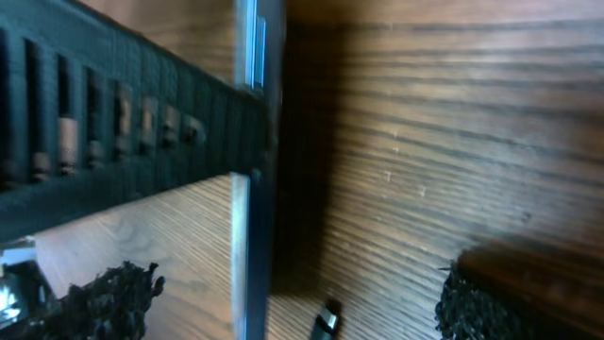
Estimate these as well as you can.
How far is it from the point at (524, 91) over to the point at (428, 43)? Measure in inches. 1.2
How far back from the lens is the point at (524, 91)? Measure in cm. 8.1
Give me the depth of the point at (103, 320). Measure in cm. 7.3
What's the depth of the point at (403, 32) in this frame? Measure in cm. 10.0
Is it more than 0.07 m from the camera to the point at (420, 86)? Yes
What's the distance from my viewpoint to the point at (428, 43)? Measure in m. 0.095
